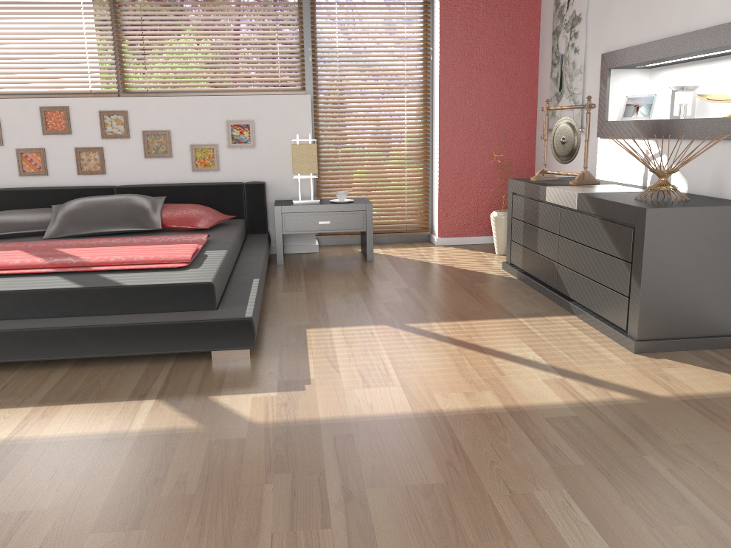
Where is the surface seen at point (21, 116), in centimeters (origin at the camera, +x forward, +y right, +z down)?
(470, -247, -114)

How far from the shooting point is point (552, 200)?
3576mm

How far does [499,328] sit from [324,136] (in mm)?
2718

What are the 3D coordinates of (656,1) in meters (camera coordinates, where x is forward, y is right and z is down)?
(3.49, 1.55, -1.45)

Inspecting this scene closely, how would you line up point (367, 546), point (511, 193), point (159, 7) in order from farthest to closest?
1. point (159, 7)
2. point (511, 193)
3. point (367, 546)

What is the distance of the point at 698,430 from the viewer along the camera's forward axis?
6.72 feet

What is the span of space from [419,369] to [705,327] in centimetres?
125

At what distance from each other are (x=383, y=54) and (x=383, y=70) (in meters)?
0.12

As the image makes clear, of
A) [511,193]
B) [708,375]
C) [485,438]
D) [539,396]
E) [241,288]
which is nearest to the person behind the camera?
[485,438]

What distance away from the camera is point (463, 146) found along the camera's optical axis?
5.21 metres

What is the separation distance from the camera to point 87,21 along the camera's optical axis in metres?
4.88

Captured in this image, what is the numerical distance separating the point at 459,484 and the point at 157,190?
3.65 metres

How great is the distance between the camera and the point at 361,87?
5.20 meters

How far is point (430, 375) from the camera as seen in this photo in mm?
2544

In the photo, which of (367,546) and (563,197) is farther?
(563,197)

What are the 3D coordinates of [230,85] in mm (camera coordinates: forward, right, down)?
(5076, -1049, -1467)

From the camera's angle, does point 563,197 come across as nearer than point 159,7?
Yes

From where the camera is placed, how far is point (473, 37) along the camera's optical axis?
199 inches

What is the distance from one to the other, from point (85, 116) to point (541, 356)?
3740 mm

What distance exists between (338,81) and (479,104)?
1133mm

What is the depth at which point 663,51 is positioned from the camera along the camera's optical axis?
134 inches

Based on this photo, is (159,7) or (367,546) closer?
(367,546)

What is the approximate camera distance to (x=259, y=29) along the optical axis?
5075 millimetres
